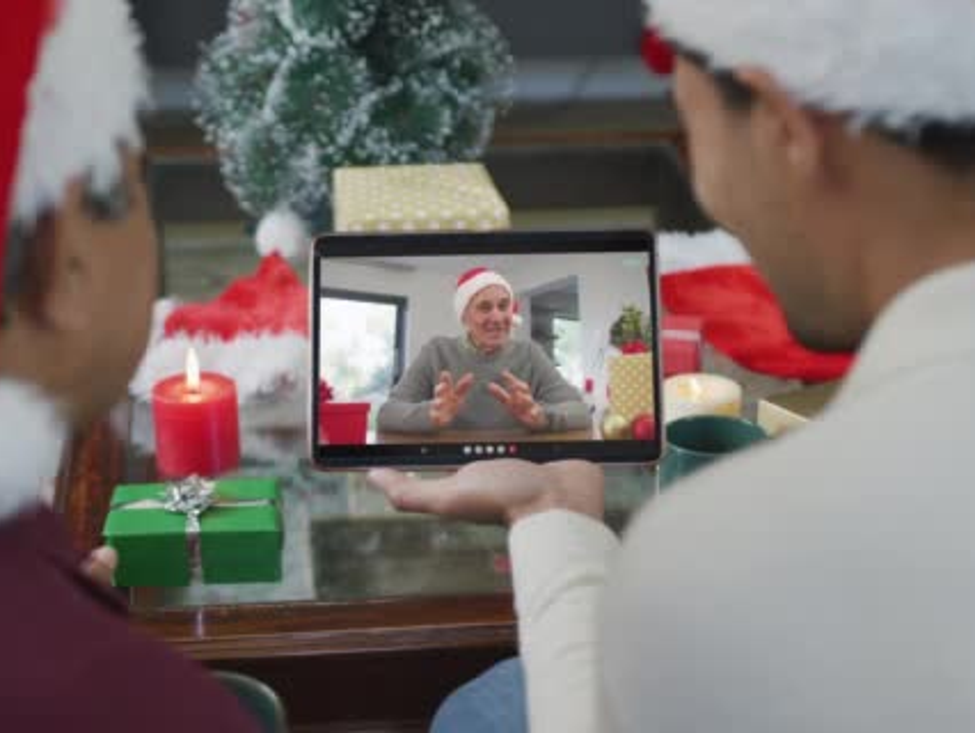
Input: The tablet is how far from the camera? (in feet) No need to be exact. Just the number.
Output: 5
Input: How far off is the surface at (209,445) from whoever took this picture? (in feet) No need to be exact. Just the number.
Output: 5
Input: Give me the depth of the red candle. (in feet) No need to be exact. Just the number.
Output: 5
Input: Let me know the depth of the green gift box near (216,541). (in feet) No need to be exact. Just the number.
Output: 5
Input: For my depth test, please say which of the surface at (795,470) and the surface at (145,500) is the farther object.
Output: surface at (145,500)
